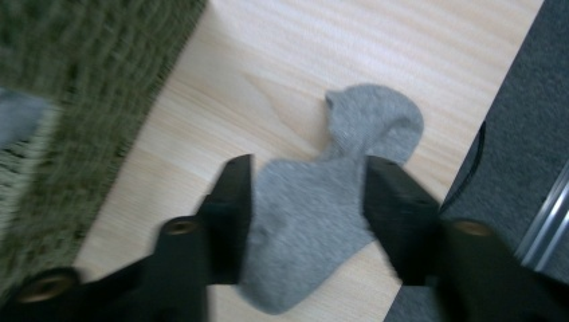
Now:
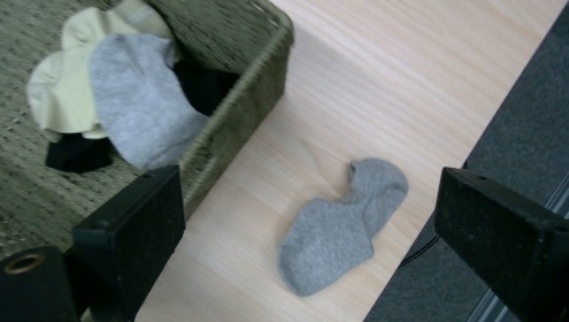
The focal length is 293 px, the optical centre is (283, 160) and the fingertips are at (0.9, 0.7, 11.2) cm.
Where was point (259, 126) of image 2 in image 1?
[178, 63]
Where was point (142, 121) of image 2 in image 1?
out of view
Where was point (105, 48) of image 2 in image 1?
out of view
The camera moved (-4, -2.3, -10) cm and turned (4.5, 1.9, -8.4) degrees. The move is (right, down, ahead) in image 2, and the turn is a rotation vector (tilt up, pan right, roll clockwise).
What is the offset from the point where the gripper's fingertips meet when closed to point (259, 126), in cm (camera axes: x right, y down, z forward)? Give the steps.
In image 1: (178, 63)
Lens distortion: small
With the camera's turn undone = (178, 63) rotated by (-4.5, -1.9, 8.4) degrees = (183, 72)
Parallax in x = 183 - 259 = -76 px
Pixels from centre = 183 - 283 = -100 px
Depth = (focal length * move right - pixels from centre * move ahead) / parallax = (293 * (-4) - (-100) * (-10)) / (-76) = (-1172 - 1000) / (-76) = -2172 / (-76) = 28.6 cm
Right of the camera = (x - centre x) * depth / focal length = (259 - 283) * 28.6 / 293 = -2.3 cm
Down from the camera = (y - centre y) * depth / focal length = (126 - 160) * 28.6 / 293 = -3.3 cm
Offset = (right, down, depth) - fingertips = (-2.3, -3.3, 28.6) - (0.9, 0.7, 11.2) = (-3.2, -4.0, 17.4) cm
Between the fingers? no
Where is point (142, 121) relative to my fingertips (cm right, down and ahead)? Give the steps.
In image 1: out of view, so can't triangulate
Depth: about 21.9 cm
Right of the camera = (x - centre x) * depth / focal length = (142 - 283) * 21.9 / 293 = -10.5 cm
Down from the camera = (y - centre y) * depth / focal length = (121 - 160) * 21.9 / 293 = -2.9 cm
Offset = (right, down, depth) - fingertips = (-10.5, -2.9, 21.9) - (0.9, 0.7, 11.2) = (-11.4, -3.6, 10.7) cm
Between the fingers? no
